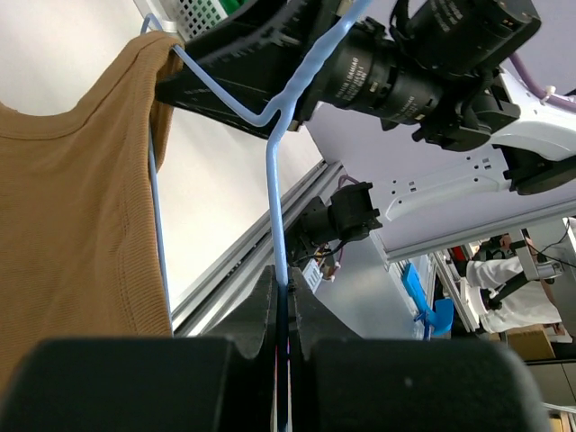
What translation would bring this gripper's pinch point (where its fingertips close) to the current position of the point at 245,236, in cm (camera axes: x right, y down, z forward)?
(-6.4, 0.6, 37.6)

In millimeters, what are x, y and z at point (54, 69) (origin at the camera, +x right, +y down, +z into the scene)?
(-247, -157, 364)

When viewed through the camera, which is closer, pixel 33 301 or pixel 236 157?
pixel 33 301

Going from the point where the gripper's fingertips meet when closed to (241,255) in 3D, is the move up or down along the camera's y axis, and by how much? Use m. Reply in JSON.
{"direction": "down", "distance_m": 0.033}

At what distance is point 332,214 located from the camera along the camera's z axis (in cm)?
61.4

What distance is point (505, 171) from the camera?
48.2 cm

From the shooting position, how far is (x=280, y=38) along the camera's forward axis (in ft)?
0.67

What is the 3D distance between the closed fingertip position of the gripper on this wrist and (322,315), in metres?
0.07

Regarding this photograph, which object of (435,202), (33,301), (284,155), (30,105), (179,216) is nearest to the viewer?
(33,301)

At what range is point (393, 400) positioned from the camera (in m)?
0.03

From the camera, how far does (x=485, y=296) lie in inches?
57.66

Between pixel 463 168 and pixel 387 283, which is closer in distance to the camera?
pixel 463 168

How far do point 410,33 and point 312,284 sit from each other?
1.512 feet

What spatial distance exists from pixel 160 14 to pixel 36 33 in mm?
190

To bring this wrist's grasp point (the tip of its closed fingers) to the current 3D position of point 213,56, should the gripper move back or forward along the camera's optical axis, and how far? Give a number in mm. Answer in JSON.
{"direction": "forward", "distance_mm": 65}

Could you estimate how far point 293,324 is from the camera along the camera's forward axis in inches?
3.22

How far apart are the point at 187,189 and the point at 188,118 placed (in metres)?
0.12

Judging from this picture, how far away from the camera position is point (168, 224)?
0.42 m

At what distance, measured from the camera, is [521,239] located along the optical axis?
0.94 m

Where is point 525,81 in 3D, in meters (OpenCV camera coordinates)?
(0.243, -0.142, 0.357)

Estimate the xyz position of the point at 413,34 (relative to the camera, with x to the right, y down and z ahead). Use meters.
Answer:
(0.084, -0.126, 0.236)

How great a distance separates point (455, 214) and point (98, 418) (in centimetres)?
92.4

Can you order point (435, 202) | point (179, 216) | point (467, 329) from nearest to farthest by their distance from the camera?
1. point (179, 216)
2. point (435, 202)
3. point (467, 329)

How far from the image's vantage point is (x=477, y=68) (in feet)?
0.83

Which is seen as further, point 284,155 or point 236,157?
point 284,155

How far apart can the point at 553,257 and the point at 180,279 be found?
96.7 centimetres

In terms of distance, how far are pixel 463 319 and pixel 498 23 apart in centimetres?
145.4
